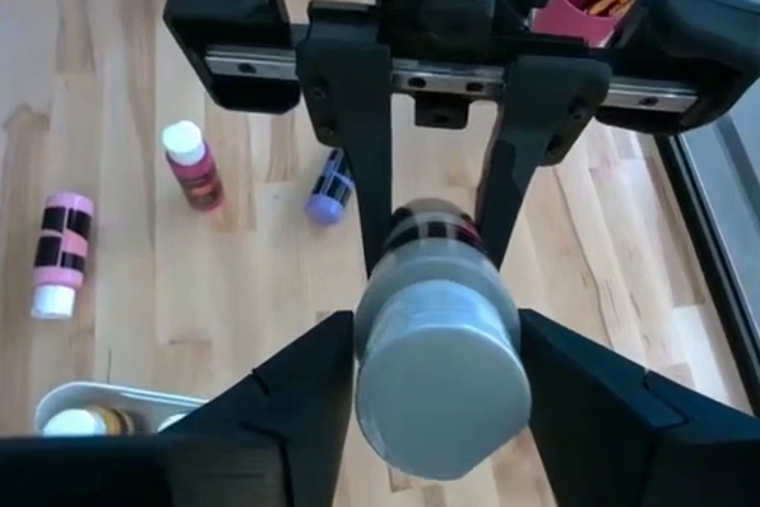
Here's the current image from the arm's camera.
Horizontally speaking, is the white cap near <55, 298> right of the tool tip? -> no
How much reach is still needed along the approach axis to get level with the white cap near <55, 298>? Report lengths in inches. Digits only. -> 9.5
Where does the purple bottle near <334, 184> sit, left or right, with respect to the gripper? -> left
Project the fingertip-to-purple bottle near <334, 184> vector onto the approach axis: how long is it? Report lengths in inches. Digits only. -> 13.4
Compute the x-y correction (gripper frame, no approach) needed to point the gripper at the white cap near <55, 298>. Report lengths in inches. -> left 10.8, down 4.3
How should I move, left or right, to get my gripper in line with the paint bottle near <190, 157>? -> left
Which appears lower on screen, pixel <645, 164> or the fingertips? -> the fingertips
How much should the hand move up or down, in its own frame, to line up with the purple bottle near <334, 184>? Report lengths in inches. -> down 1.8
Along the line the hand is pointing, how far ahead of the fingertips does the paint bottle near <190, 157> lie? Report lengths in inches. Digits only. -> 10.7
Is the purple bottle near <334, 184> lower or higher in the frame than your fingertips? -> higher
